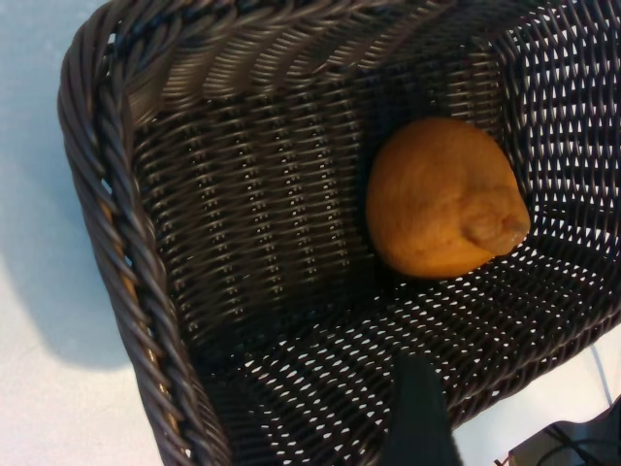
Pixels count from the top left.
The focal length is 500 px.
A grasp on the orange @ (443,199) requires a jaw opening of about 5.4 centimetres.
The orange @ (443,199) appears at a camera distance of 16.6 centimetres.
